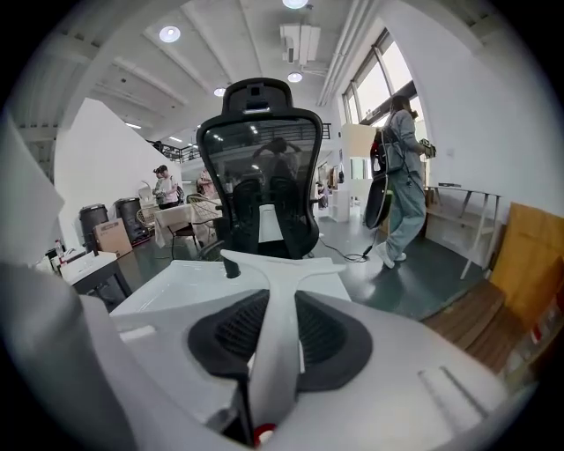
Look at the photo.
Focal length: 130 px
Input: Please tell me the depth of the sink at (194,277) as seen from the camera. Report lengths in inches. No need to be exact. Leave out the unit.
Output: 15
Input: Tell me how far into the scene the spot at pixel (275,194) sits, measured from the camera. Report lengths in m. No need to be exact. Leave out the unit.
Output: 0.54
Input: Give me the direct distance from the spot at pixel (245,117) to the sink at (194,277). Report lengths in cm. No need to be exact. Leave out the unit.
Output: 59
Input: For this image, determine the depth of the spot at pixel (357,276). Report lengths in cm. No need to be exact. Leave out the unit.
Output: 103
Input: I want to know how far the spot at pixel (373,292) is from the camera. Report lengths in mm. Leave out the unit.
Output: 807
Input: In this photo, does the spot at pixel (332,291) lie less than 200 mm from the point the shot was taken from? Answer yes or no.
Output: No
